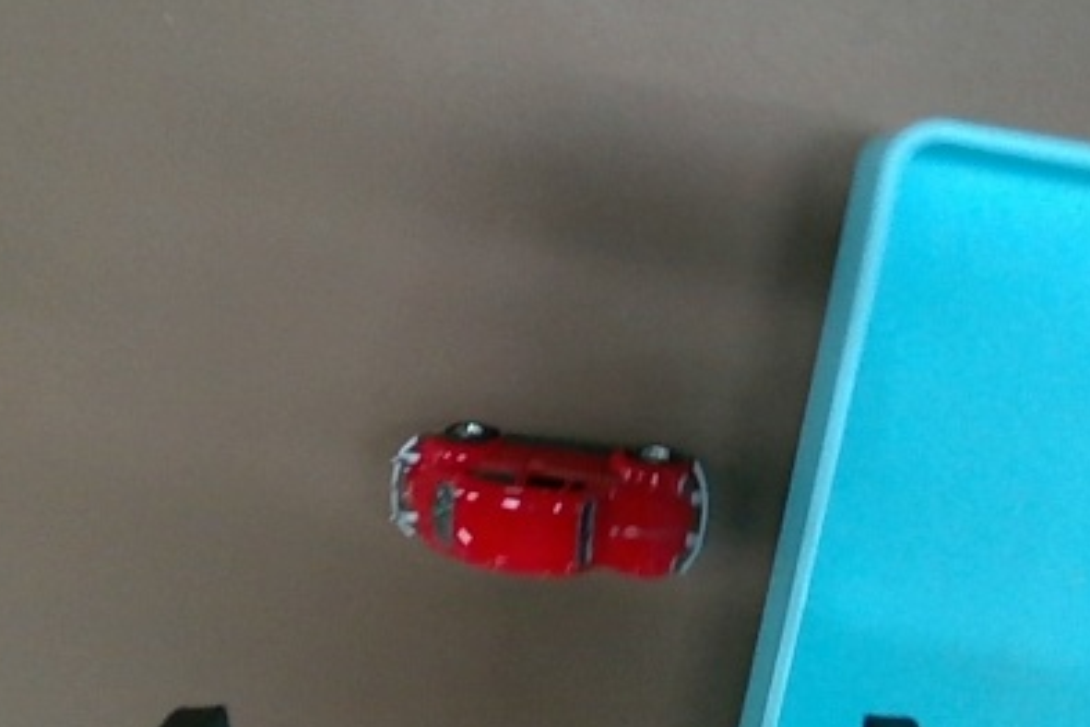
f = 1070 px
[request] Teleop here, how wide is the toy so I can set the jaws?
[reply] 4.7 cm
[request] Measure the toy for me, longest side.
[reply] 11.4 cm
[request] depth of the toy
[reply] 36.5 cm
